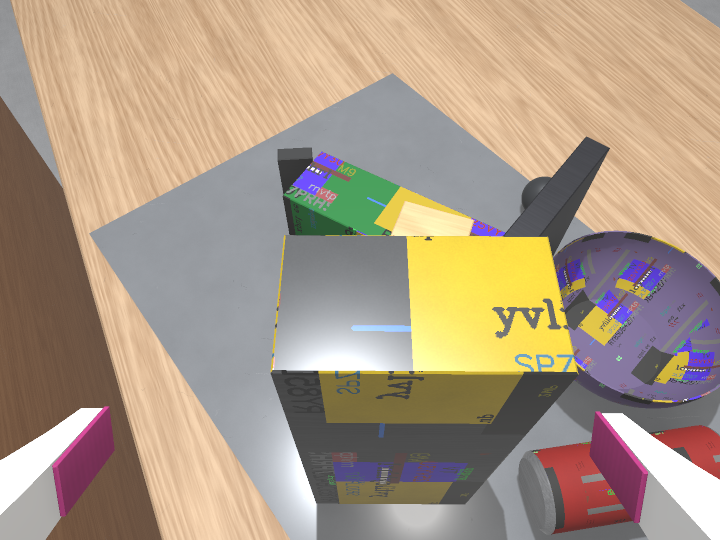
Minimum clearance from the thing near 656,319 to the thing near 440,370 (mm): 75 mm
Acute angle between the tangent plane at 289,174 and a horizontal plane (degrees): 90 deg
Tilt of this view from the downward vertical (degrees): 33 deg
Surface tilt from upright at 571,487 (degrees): 80 deg
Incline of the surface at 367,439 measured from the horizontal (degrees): 90 deg
